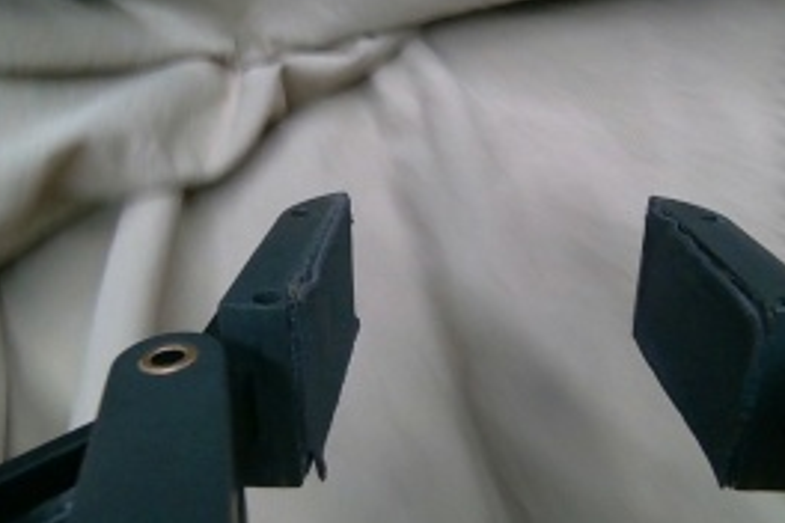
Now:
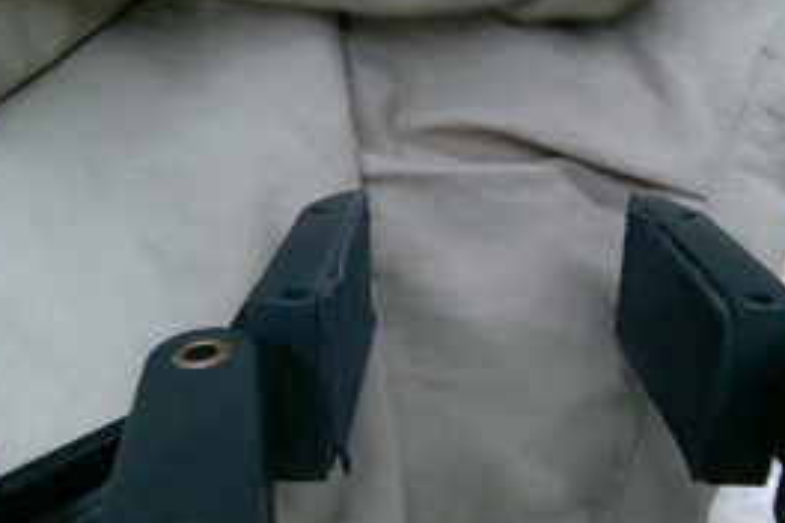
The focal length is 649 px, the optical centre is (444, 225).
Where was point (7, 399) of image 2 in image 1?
out of view
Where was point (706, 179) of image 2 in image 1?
hidden
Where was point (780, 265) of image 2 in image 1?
hidden
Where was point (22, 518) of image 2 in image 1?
on the gripper
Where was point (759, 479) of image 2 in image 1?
on the gripper
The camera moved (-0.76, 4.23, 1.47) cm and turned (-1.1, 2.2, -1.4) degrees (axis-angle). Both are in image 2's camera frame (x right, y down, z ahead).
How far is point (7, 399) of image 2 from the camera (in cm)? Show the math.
Match in image 1: out of view, so can't triangulate
Depth ≈ 10.7 cm
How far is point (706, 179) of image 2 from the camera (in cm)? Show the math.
Match in image 1: hidden, so can't triangulate
Depth ≈ 11.1 cm
